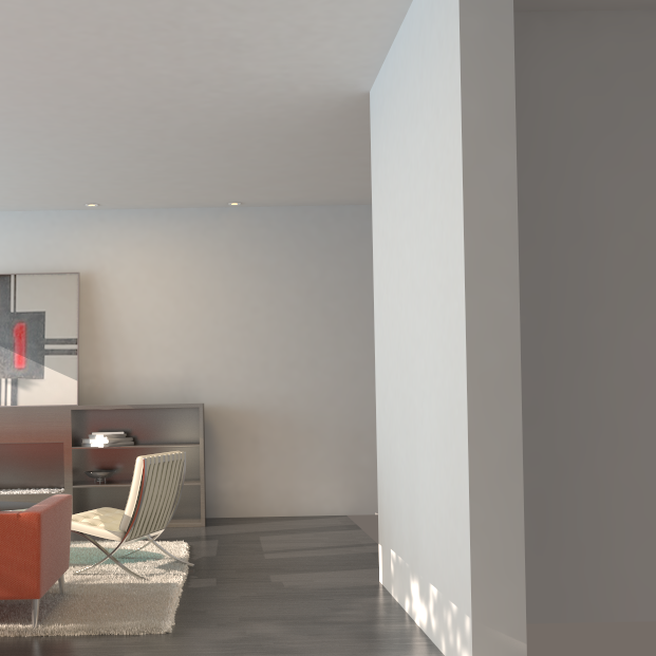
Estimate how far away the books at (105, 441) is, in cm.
901.6
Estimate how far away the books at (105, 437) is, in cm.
901.6
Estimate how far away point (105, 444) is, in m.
8.996
